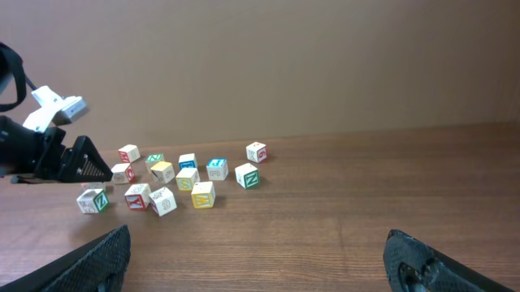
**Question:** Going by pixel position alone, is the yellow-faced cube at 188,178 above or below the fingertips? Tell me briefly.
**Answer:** The yellow-faced cube at 188,178 appears above the fingertips in the picture.

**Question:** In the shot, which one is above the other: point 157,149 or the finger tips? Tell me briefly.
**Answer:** Point 157,149 appears above the finger tips in the shot.

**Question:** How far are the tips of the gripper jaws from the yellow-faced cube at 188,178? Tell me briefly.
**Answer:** 15.0 inches in a straight line.

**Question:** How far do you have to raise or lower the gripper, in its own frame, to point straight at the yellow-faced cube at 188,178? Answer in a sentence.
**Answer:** Move 6.7 inches down.

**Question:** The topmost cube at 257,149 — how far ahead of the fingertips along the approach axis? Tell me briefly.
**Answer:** About 15.9 inches.

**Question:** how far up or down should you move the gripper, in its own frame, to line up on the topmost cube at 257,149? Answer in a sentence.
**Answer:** You'd move 6.1 inches down.

